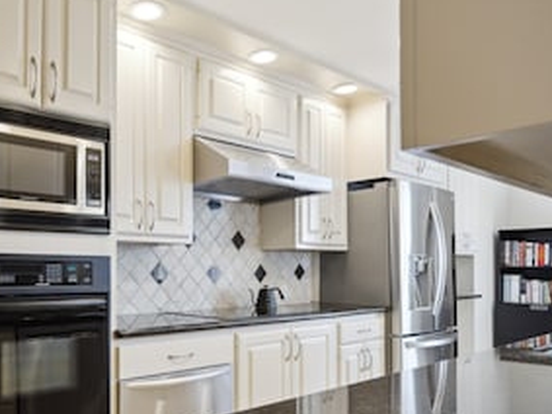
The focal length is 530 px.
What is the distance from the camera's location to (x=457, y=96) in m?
0.67

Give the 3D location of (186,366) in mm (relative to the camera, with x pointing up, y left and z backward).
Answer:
(-707, 400, -2264)

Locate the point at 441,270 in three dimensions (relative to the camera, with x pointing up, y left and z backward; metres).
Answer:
(-0.48, -1.13, -4.07)

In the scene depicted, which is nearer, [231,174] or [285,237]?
[231,174]

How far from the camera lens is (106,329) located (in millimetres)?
1961

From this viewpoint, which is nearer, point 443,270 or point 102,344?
point 102,344

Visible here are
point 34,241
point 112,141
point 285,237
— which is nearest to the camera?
point 34,241

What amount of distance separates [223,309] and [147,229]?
0.92 m

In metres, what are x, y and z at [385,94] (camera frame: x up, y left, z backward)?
(0.70, -0.66, -3.84)

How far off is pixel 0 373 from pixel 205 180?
1.41 meters

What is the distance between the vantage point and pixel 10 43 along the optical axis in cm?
183

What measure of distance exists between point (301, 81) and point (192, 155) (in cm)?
107

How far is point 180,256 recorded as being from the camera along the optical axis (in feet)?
9.83

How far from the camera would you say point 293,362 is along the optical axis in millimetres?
2842

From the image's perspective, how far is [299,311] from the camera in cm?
325

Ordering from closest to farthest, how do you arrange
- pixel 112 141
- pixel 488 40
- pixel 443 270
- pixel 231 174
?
pixel 488 40 → pixel 112 141 → pixel 231 174 → pixel 443 270

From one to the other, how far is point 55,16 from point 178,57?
87 centimetres

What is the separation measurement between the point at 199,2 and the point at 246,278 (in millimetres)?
1626

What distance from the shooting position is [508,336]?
5846mm

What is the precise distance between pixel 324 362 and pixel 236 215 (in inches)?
40.8

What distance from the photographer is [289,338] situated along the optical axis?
2.84 meters

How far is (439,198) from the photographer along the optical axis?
4.17 meters

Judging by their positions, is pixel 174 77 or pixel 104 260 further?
pixel 174 77
